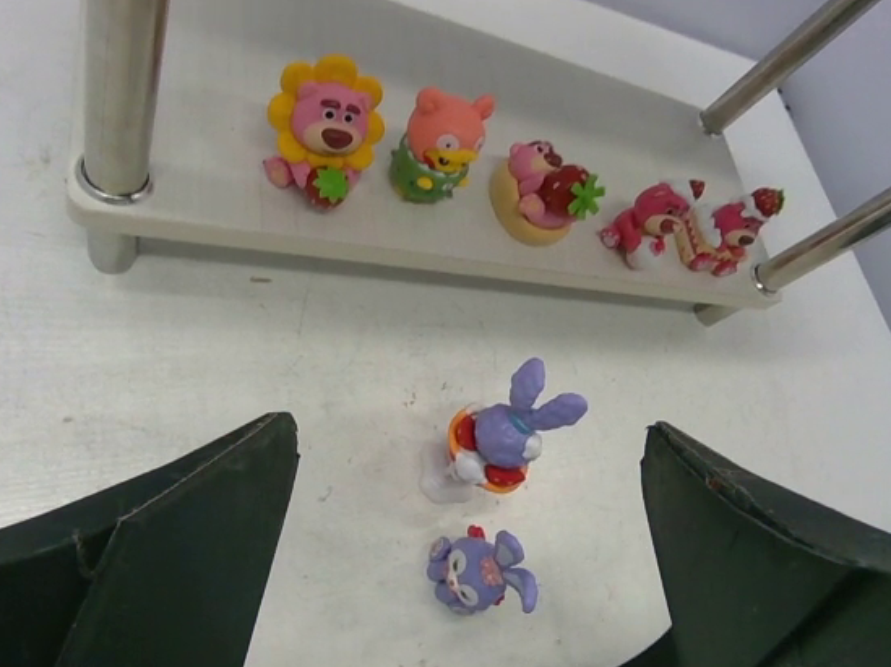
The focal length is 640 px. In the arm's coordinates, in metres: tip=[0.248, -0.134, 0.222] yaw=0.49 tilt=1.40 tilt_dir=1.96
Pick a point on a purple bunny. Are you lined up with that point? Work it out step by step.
Purple bunny: pixel (471, 570)
Going straight down, the gripper lands at: (265, 567)
Error right in the picture ≈ 0.089 m
Error up in the picture ≈ 0.000 m
Picture right, in the arm's axes = (cos(yaw), sin(yaw)) = (cos(0.49), sin(0.49)) = (0.882, 0.471)
Picture up, in the arm's axes = (-sin(yaw), cos(yaw)) = (-0.471, 0.882)
Move = error right * picture right + error up * picture up = 0.089 * (0.882, 0.471) + 0.000 * (-0.471, 0.882) = (0.078, 0.042) m
Target = tip + move = (0.248, -0.134) + (0.078, 0.042) = (0.326, -0.092) m
Length of the move = sqrt(0.078^2 + 0.042^2) = 0.089 m
Lined up (within 0.02 m)? 0.089 >= 0.02, so no
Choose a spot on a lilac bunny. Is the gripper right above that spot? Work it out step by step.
Lilac bunny: pixel (503, 432)
Going straight down, the gripper lands at: (265, 567)
Error right in the picture ≈ 0.091 m
Error up in the picture ≈ 0.065 m
Picture right, in the arm's axes = (cos(yaw), sin(yaw)) = (cos(0.49), sin(0.49)) = (0.882, 0.471)
Picture up, in the arm's axes = (-sin(yaw), cos(yaw)) = (-0.471, 0.882)
Move = error right * picture right + error up * picture up = 0.091 * (0.882, 0.471) + 0.065 * (-0.471, 0.882) = (0.050, 0.100) m
Target = tip + move = (0.248, -0.134) + (0.050, 0.100) = (0.298, -0.034) m
Length of the move = sqrt(0.050^2 + 0.100^2) = 0.112 m
Lined up (within 0.02 m)? 0.112 >= 0.02, so no
